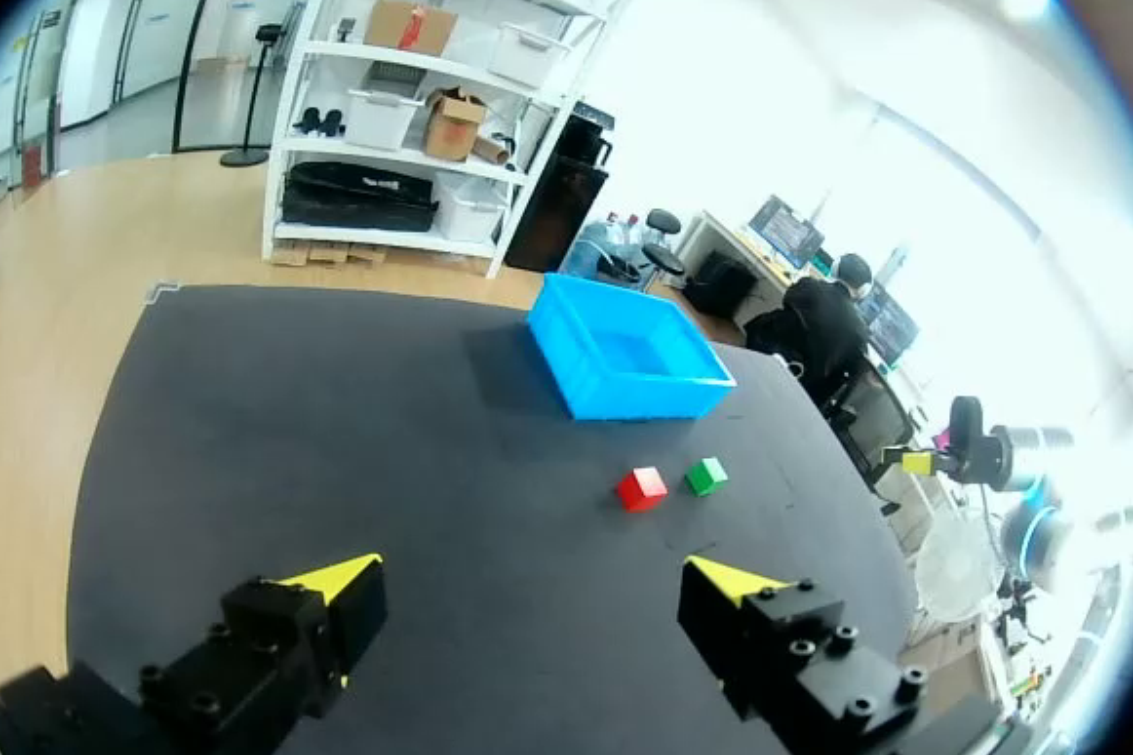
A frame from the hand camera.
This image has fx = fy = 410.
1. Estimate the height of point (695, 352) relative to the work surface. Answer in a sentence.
Relative to the work surface, the height of point (695, 352) is 5.3 cm.
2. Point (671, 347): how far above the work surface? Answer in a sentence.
Point (671, 347) is 2.7 cm above the work surface.
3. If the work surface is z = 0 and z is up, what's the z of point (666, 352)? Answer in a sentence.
Point (666, 352) is 1.6 cm above the work surface.
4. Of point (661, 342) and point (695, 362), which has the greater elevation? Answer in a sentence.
The one that's higher is point (695, 362).
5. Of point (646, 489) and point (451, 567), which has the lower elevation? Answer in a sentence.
Of point (646, 489) and point (451, 567), point (451, 567) is lower.
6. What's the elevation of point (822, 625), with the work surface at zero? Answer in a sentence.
Measured up from the work surface, point (822, 625) is at 23.0 cm.
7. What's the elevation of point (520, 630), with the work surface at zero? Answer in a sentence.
Relative to the work surface, the height of point (520, 630) is 0.0 cm.
